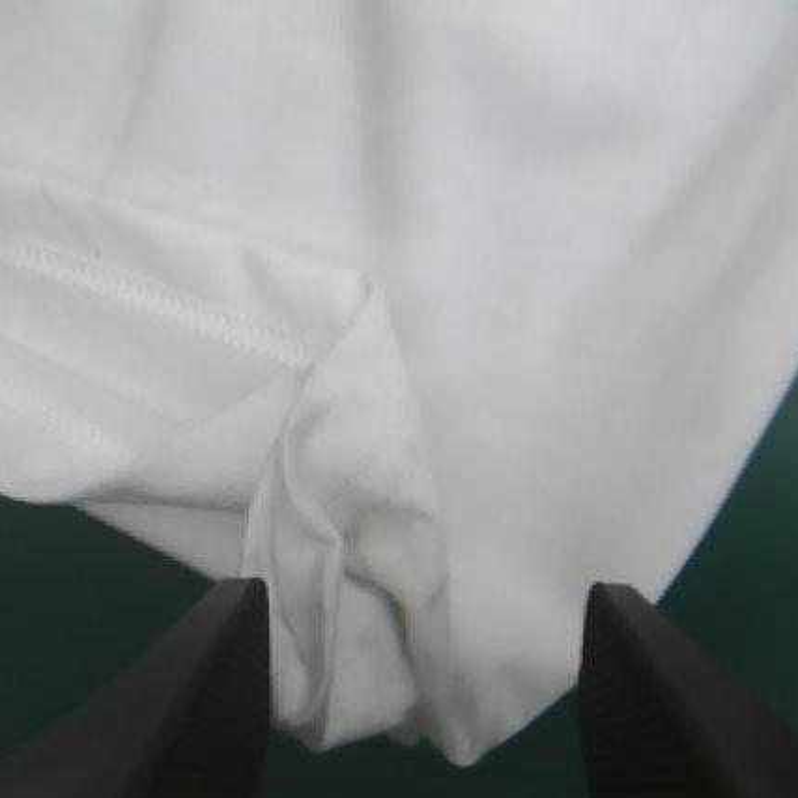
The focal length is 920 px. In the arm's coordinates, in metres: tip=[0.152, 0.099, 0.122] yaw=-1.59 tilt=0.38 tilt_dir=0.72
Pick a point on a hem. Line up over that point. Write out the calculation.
Hem: pixel (361, 598)
Where the gripper would land: (482, 569)
Offset right in the image ≈ -0.020 m
Offset up in the image ≈ -0.004 m
Image right, in the arm's axes = (cos(yaw), sin(yaw)) = (cos(-1.59), sin(-1.59)) = (-0.019, -1.000)
Image up, in the arm's axes = (-sin(yaw), cos(yaw)) = (1.000, -0.019)
Move = offset right × image right + offset up × image up = -0.020 × (-0.019, -1.000) + (-0.004) × (1.000, -0.019) = (-0.004, 0.020) m
Target = tip + move = (0.152, 0.099) + (-0.004, 0.020) = (0.148, 0.119) m
Length of the move = √((-0.004)² + 0.020²) = 0.02040 m
Lined up before the move (within 0.02 m)? 0.02040 ≥ 0.02, so no
